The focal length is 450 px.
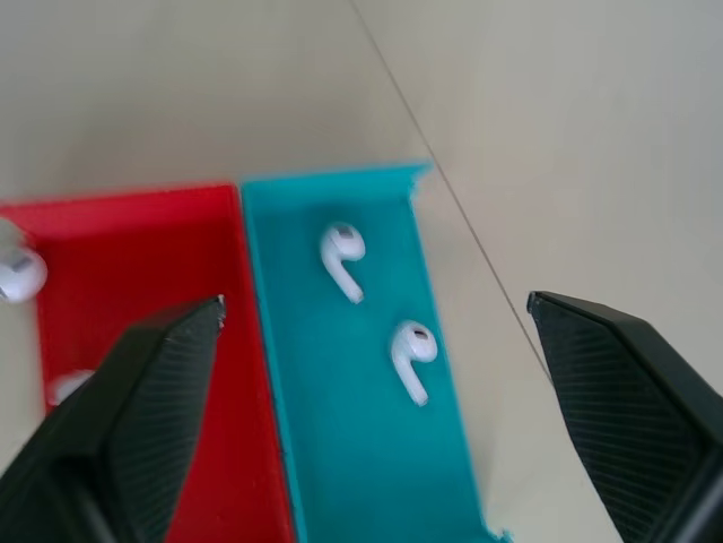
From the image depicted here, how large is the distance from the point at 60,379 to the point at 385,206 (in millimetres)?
189

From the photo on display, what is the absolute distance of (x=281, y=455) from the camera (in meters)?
0.192

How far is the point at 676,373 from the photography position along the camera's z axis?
64 millimetres

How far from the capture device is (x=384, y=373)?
0.240 metres

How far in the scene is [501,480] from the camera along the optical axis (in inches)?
9.30

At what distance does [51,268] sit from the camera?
0.218 metres

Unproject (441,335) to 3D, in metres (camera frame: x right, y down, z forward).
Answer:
(0.048, 0.036, 0.253)

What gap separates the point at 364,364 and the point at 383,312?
3.0 centimetres

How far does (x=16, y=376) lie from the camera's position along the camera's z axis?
0.209 m

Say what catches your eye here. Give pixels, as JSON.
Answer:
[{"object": "blue tray", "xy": [338, 396]}]

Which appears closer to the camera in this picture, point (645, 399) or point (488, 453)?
point (645, 399)

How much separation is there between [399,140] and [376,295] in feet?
0.338

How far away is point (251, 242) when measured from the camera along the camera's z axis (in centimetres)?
21.4

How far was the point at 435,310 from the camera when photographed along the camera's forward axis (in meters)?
0.256

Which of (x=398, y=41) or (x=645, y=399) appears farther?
(x=398, y=41)

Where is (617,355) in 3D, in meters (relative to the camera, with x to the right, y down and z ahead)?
(0.042, 0.013, 0.071)

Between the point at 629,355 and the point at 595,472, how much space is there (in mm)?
25
